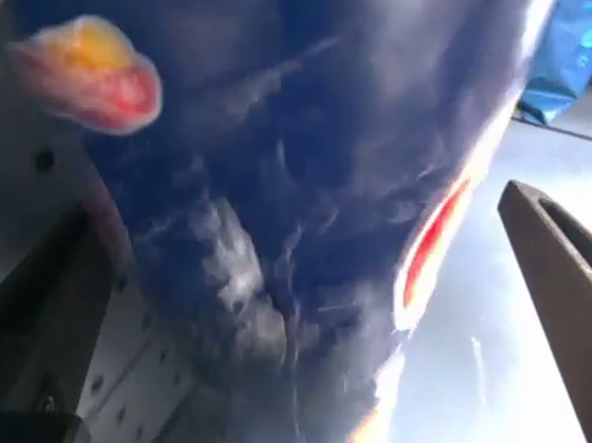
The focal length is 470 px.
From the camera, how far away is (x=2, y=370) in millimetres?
69

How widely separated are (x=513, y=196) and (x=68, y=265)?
0.102m

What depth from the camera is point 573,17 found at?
0.301m

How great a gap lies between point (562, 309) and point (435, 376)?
0.426 feet

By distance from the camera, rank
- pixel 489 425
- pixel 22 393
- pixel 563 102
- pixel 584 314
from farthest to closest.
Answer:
1. pixel 563 102
2. pixel 489 425
3. pixel 584 314
4. pixel 22 393

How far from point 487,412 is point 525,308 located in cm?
5.9

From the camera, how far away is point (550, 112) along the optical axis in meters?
0.332

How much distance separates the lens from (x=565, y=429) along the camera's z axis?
0.655 feet

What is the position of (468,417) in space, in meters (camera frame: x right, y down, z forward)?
(0.074, 0.084, 0.204)

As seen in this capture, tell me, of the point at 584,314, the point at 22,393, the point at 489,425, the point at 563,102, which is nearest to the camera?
the point at 22,393

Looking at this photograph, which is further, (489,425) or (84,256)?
(489,425)

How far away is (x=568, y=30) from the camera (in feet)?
1.002

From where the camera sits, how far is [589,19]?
11.89 inches

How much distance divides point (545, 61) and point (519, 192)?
252mm

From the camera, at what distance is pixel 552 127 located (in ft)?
1.070

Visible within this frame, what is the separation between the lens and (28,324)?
0.077 m

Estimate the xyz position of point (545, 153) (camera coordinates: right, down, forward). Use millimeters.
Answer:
(162, -45, 311)

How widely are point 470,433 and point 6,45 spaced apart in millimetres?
210

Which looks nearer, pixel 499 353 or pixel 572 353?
pixel 572 353

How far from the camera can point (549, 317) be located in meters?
0.102

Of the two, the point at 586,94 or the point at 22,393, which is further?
the point at 586,94

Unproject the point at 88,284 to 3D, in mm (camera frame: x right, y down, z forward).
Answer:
(-43, 13, 98)
